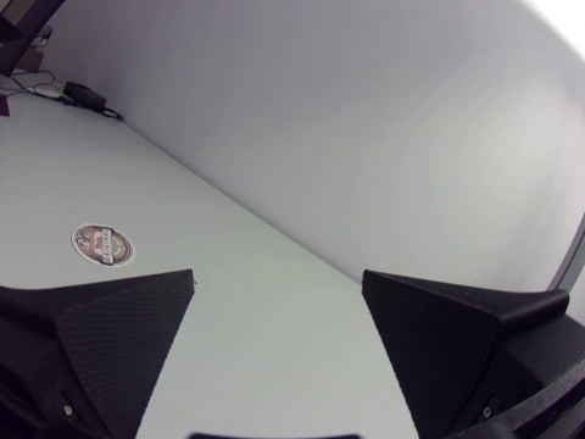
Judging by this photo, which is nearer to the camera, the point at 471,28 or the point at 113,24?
the point at 471,28

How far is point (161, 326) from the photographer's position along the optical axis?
0.276ft

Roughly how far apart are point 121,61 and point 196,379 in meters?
1.303

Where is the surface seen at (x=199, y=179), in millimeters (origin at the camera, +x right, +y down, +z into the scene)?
(-303, -127, 862)

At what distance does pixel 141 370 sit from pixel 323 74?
838mm

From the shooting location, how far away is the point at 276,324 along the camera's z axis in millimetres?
409

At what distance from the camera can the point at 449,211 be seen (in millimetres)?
714

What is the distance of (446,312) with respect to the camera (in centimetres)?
6.3

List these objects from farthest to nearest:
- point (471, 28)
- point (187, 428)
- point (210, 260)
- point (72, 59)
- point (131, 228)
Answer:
1. point (72, 59)
2. point (471, 28)
3. point (210, 260)
4. point (131, 228)
5. point (187, 428)

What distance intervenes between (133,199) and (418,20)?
0.939 meters

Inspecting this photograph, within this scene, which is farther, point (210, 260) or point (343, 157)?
point (343, 157)

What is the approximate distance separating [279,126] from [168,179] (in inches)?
14.24

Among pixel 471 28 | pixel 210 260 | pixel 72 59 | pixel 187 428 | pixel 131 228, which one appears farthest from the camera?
pixel 72 59

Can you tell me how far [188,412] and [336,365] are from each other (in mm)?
256

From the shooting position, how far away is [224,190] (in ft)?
2.887

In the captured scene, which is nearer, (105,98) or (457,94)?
(457,94)

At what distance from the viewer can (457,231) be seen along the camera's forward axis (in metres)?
0.714

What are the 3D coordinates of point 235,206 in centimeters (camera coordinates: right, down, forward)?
(-16.9, -3.8, 82.0)

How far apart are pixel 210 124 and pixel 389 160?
22.88 inches

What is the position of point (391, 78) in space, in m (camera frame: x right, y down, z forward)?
(0.293, -0.405, 0.697)

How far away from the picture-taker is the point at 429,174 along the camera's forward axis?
28.14 inches

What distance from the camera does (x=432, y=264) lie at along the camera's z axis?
0.747m

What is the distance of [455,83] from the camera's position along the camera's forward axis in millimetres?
648
